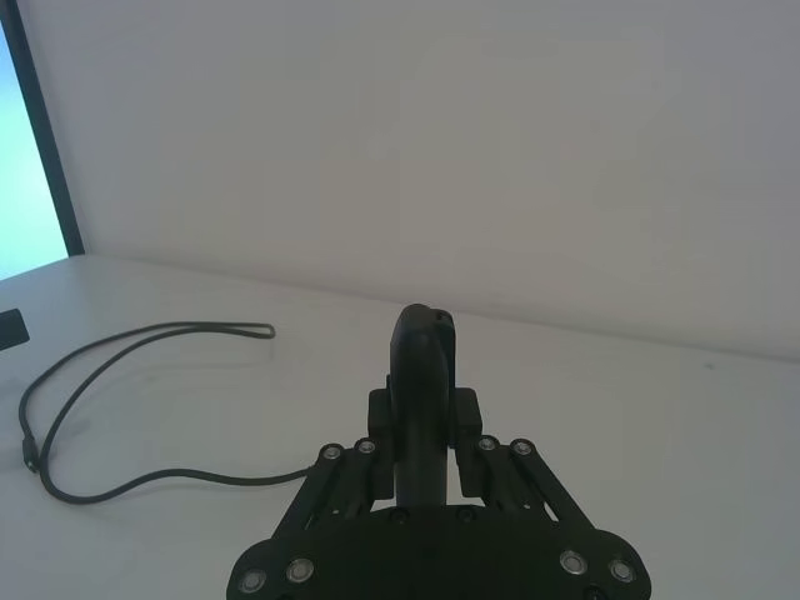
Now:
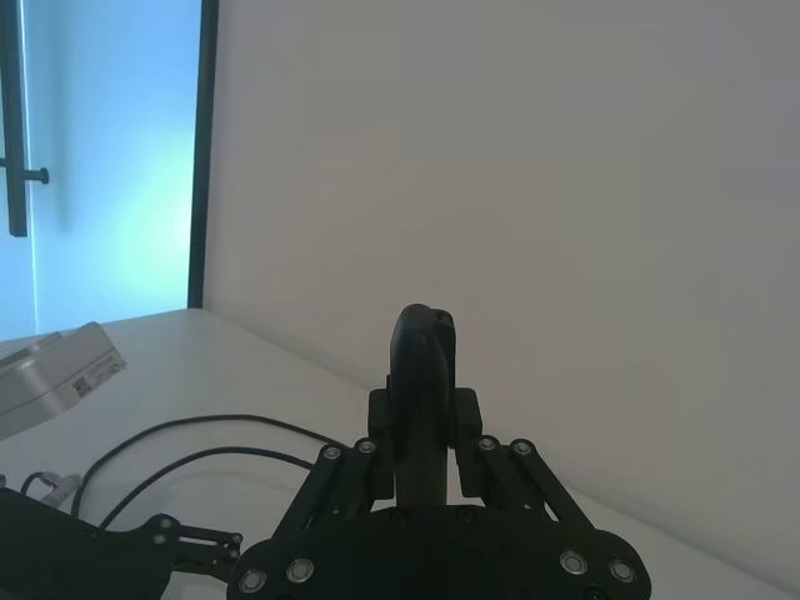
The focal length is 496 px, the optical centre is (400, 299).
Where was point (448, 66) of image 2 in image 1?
out of view
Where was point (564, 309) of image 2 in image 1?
[416, 168]
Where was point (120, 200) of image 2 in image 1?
out of view
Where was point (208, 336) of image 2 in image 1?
[99, 277]
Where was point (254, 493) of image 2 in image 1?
[182, 379]
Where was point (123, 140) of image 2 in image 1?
out of view
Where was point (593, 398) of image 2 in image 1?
[454, 238]
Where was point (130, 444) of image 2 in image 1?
[51, 372]
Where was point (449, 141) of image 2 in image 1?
[282, 32]
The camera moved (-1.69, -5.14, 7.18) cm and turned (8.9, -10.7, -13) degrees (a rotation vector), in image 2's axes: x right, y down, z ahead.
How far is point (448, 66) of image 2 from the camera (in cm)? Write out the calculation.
Match in image 1: out of view, so can't triangulate
Depth by eye ≈ 51.3 cm
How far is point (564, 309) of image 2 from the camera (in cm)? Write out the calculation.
Match in image 1: (416, 168)
Lens distortion: small
Corrected for the turn = (416, 168) rotated by (-8.9, 10.7, 13) degrees = (529, 262)
Parallax in y = 262 − 309 = -47 px
Pixels from centre = 262 − 299 = -37 px
Depth = (focal length × move down − pixels from centre × move ahead) ÷ parallax = (496 × (-5.14) − (-37) × 7.18) ÷ (-47) = (-2549.44 − (-265.66)) ÷ (-47) = -2283.78 ÷ (-47) = 48.6 cm
